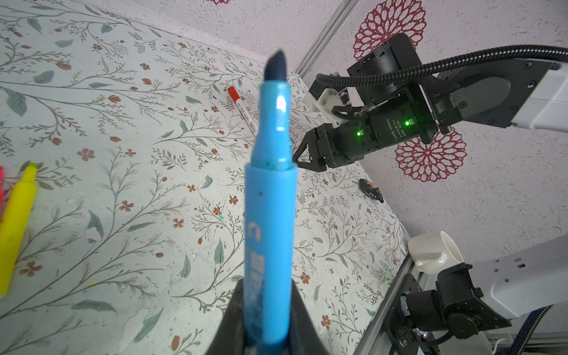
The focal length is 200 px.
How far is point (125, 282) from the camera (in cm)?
20.5
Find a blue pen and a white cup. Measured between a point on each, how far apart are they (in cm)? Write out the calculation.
Blue pen: pixel (271, 170), depth ≈ 5.1 cm
White cup: pixel (432, 249), depth ≈ 50.6 cm
Offset across the image ≈ 45.8 cm
Depth offset = 50.6 − 5.1 = 45.5 cm
Distance = √(offset across the image² + depth offset²) = √(45.8² + 45.5²) = 64.6 cm
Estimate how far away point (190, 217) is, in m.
0.28
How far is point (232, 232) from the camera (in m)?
0.30
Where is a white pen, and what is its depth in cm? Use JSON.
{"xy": [249, 120], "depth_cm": 45.0}
